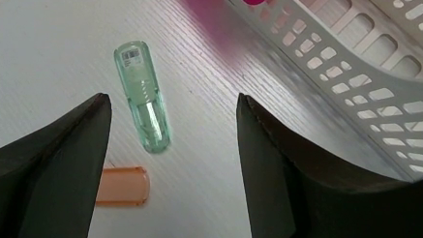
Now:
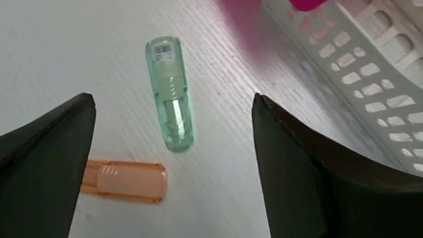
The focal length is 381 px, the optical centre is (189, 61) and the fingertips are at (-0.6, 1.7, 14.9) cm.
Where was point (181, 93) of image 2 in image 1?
[153, 95]
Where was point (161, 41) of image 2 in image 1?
[128, 46]
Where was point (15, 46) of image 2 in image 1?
out of view
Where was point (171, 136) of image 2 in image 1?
[148, 139]
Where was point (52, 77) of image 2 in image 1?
[26, 94]
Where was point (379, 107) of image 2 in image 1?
[344, 88]
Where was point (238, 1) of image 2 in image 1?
out of view
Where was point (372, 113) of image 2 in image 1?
[339, 94]
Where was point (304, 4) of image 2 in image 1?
out of view
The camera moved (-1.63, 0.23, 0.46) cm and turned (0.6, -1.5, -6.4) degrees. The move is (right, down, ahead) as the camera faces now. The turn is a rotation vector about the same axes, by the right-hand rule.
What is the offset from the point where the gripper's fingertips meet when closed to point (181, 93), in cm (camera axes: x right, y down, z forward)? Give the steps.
Same point in image 1: (153, 95)
Lens distortion: small
Corrected for the turn = (153, 95) rotated by (-0.6, 1.5, 6.4) degrees = (159, 95)
Shift in x = 159 − 181 = -22 px
Pixels from centre = 159 − 189 = -30 px
Depth = (focal length × move right − pixels from centre × move ahead) ÷ shift = (381 × (-1.63) − (-30) × 0.46) ÷ (-22) = (-621.03 − (-13.8)) ÷ (-22) = -607.23 ÷ (-22) = 27.6 cm
Right of the camera = (x − centre x) × depth ÷ focal length = (181 − 189) × 27.6 ÷ 381 = -0.6 cm
Down from the camera = (y − centre y) × depth ÷ focal length = (93 − 61) × 27.6 ÷ 381 = 2.3 cm
Offset = (right, down, depth) − fingertips = (-0.6, 2.3, 27.6) − (-0.6, 1.7, 14.9) = (0.0, 0.6, 12.7) cm
Between the fingers? no
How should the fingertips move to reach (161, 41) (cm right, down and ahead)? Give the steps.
Same point in image 1: (128, 46)
Lens distortion: small
Corrected for the turn = (128, 46) rotated by (-0.6, 1.5, 6.4) degrees = (140, 44)
Shift in x = 140 − 161 = -21 px
Pixels from centre = 140 − 189 = -49 px
Depth = (focal length × move right − pixels from centre × move ahead) ÷ shift = (381 × (-1.63) − (-49) × 0.46) ÷ (-21) = (-621.03 − (-22.54)) ÷ (-21) = -598.49 ÷ (-21) = 28.5 cm
Right of the camera = (x − centre x) × depth ÷ focal length = (161 − 189) × 28.5 ÷ 381 = -2.1 cm
Down from the camera = (y − centre y) × depth ÷ focal length = (41 − 61) × 28.5 ÷ 381 = -1.5 cm
Offset = (right, down, depth) − fingertips = (-2.1, -1.5, 28.5) − (-0.6, 1.7, 14.9) = (-1.5, -3.2, 13.6) cm
Between the fingers? no
